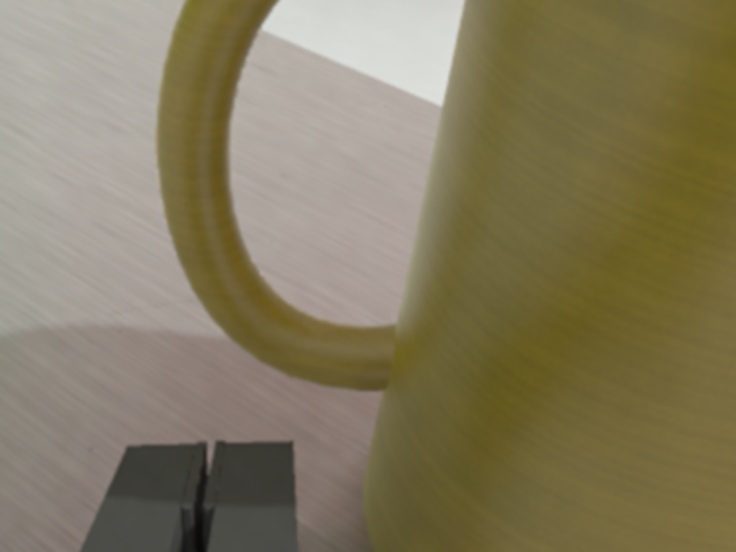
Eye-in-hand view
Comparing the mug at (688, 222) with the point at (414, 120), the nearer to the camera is the mug at (688, 222).
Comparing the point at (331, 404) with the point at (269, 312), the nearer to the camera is the point at (269, 312).
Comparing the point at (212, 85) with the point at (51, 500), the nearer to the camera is the point at (212, 85).
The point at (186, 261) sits 145 millimeters from the camera.
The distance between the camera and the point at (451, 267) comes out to 128 millimeters.
